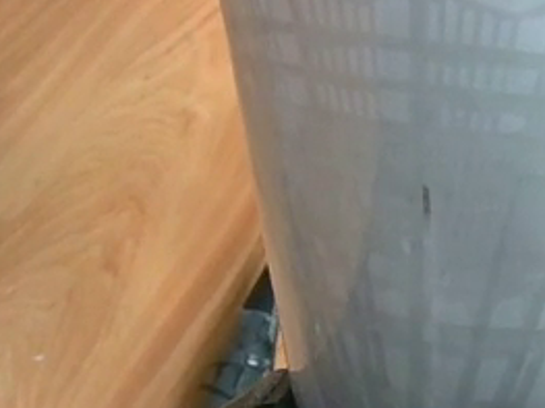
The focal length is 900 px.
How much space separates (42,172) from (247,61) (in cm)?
26.8

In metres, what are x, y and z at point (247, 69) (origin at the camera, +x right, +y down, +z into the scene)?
(-0.002, -0.014, 0.101)

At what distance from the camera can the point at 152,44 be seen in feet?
1.325

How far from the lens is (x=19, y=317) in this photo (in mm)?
337

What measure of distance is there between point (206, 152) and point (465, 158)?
1.057 ft

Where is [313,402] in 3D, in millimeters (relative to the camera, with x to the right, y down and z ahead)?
(5, 26, 118)

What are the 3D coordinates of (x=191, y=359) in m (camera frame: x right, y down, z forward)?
(-0.030, 0.062, 0.372)

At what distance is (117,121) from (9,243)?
6.8 cm

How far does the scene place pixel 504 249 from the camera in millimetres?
90

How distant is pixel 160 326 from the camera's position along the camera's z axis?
36.9cm

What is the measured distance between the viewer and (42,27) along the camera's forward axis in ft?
1.228

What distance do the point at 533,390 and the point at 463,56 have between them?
0.129 ft

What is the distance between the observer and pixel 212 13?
0.429 metres

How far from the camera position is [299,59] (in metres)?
0.092

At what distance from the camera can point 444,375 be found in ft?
0.325

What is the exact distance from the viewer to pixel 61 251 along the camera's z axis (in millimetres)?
353
